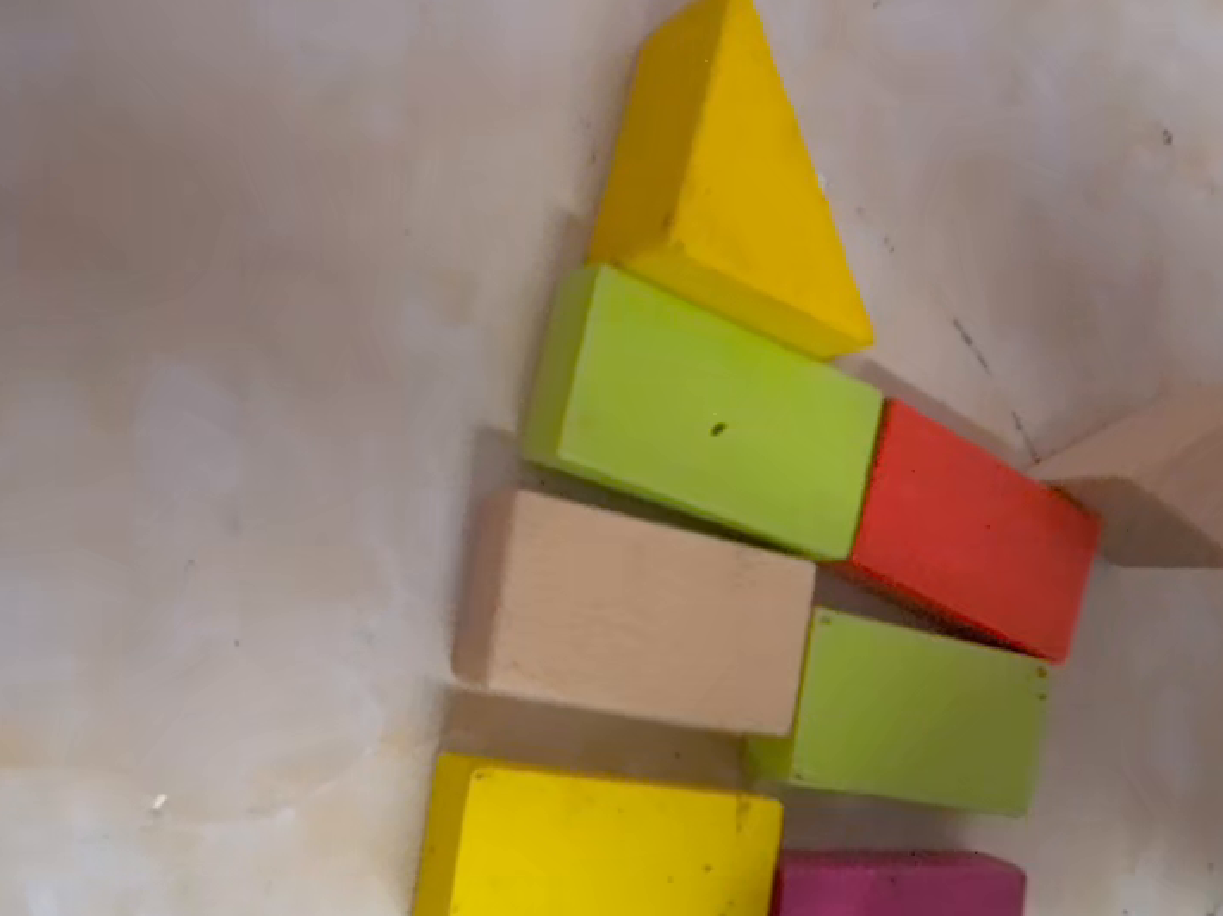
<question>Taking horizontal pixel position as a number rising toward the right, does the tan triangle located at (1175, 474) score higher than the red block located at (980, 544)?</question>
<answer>Yes.</answer>
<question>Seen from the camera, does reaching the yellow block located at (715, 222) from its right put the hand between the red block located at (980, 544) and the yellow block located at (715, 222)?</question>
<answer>Yes.</answer>
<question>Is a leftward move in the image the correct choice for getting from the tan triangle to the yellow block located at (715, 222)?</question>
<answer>Yes.</answer>
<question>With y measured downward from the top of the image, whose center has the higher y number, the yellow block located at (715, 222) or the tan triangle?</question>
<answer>The tan triangle.</answer>
